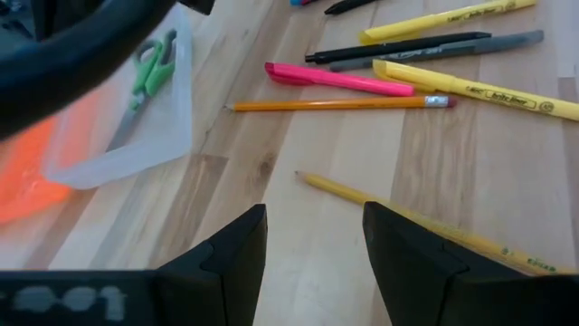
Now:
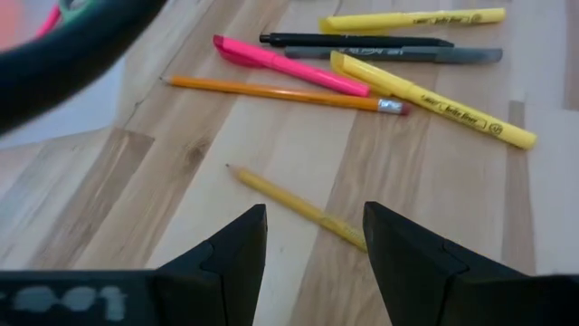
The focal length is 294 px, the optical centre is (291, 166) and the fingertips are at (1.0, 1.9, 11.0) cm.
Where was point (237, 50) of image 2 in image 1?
[287, 72]
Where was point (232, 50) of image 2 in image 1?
[282, 73]
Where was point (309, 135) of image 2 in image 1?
[364, 137]
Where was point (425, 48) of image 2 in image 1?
[463, 42]
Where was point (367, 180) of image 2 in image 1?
[425, 171]
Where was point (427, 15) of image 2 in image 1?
[460, 12]
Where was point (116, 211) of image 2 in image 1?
[205, 225]
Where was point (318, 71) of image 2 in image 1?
[363, 79]
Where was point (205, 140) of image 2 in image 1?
[272, 154]
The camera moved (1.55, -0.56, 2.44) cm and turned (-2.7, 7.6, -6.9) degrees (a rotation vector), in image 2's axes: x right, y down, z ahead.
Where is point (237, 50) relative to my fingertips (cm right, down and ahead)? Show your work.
Same point in image 1: (287, 72)
Lens distortion: small
Corrected for the turn = (287, 72) rotated by (2.7, -7.6, 6.9) degrees = (260, 53)
Parallax in x = 260 - 237 = 23 px
Pixels from centre = 260 - 291 = -31 px
Depth = (focal length · move right - pixels from centre · move ahead) / parallax = (294 · 1.55 - (-31) · 2.44) / 23 = (455.7 - (-75.64)) / 23 = 531.34 / 23 = 23.1 cm
Right of the camera = (x - centre x) · depth / focal length = (237 - 291) · 23.1 / 294 = -4.2 cm
Down from the camera = (y - centre y) · depth / focal length = (50 - 166) · 23.1 / 294 = -9.1 cm
From the fingertips = (right, down, depth) - fingertips = (-4.2, -9.1, 23.1) - (1.0, 1.9, 11.0) = (-5.2, -11.0, 12.1) cm
Between the fingers? no
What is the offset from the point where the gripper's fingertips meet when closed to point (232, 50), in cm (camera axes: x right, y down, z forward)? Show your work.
Same point in image 1: (282, 73)
Lens distortion: small
Corrected for the turn = (282, 73) rotated by (2.7, -7.6, 6.9) degrees = (255, 54)
Parallax in x = 255 - 232 = 23 px
Pixels from centre = 255 - 291 = -36 px
Depth = (focal length · move right - pixels from centre · move ahead) / parallax = (294 · 1.55 - (-36) · 2.44) / 23 = (455.7 - (-87.84)) / 23 = 543.54 / 23 = 23.6 cm
Right of the camera = (x - centre x) · depth / focal length = (232 - 291) · 23.6 / 294 = -4.7 cm
Down from the camera = (y - centre y) · depth / focal length = (50 - 166) · 23.6 / 294 = -9.3 cm
From the fingertips = (right, down, depth) - fingertips = (-4.7, -9.3, 23.6) - (1.0, 1.9, 11.0) = (-5.7, -11.2, 12.6) cm
Between the fingers? no
